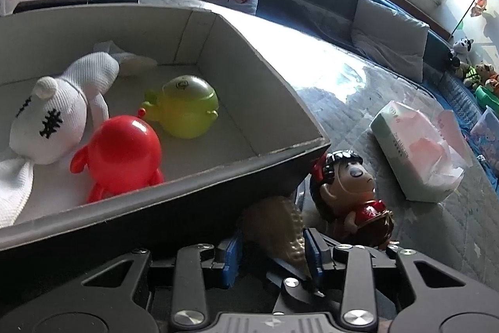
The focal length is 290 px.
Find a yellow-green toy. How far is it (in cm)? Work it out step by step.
Pixel: (188, 109)
Opposite edges: (166, 131), (197, 76)
Apparent size = √((197 - 166)² + (131 - 76)²) = 63 px
Physical size ≈ 4.7 cm
Depth = focal length × physical size / apparent size = 290 × 4.7 / 63 = 21.6 cm
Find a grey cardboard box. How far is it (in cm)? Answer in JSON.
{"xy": [178, 185], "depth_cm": 12.7}
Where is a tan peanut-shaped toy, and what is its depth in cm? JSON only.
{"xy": [276, 229], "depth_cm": 17.6}
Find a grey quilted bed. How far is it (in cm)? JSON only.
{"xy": [448, 233], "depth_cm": 31.6}
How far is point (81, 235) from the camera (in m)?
0.099
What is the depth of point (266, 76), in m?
0.236
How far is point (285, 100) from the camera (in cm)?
22.5
